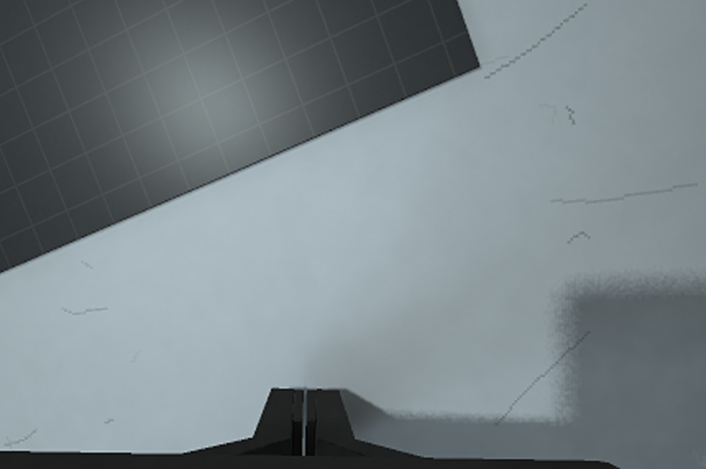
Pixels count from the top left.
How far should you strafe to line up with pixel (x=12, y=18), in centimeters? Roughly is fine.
8 cm to the left, more or less.
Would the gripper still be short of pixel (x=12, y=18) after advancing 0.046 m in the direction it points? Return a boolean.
false
